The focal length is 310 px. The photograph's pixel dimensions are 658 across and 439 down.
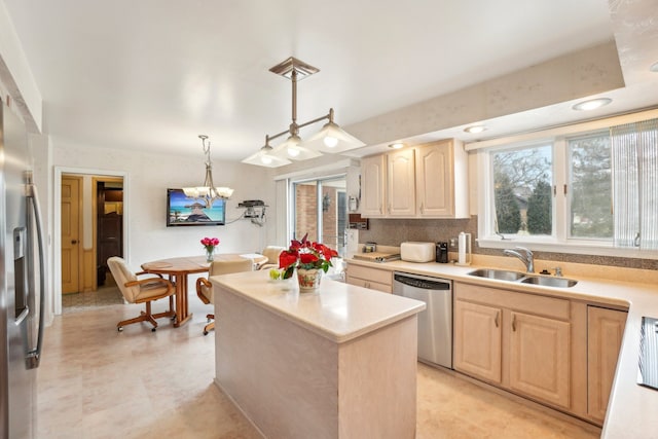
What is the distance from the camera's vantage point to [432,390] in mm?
2406

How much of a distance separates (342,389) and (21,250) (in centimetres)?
142

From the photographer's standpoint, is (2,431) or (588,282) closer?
(2,431)

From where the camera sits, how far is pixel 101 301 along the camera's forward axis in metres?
4.91

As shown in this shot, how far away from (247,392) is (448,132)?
2545mm

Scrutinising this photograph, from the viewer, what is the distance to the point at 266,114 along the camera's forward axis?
3152mm

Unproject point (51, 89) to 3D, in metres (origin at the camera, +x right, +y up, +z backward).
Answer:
(-2.24, 1.05, -2.54)

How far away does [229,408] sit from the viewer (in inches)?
87.1

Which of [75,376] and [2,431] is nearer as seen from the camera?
[2,431]

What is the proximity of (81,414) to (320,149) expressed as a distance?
2414 mm

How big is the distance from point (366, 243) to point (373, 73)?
7.19 ft

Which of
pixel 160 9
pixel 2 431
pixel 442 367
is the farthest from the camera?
pixel 442 367

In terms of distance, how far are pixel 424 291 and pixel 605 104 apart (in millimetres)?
1809

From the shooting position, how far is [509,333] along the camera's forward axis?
2.24 m

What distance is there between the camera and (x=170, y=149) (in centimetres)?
471

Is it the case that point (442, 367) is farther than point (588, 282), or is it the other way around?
point (442, 367)

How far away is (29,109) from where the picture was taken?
7.34 ft

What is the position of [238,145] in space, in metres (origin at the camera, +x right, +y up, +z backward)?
(-1.30, 1.06, -4.49)

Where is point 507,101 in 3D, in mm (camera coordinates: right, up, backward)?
(1286, 853, -2264)

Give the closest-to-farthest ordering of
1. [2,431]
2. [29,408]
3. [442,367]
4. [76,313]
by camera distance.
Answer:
[2,431] < [29,408] < [442,367] < [76,313]

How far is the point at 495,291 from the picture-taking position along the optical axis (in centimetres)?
232

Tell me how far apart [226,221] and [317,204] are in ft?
5.81

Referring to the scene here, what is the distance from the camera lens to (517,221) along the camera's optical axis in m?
2.86
